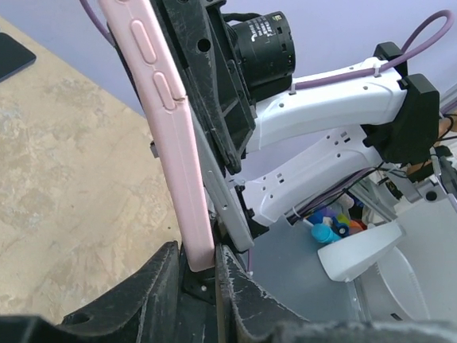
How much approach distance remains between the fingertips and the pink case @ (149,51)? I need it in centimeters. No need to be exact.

1 cm forward.

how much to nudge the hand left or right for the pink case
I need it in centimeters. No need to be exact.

From here, 1 cm left.

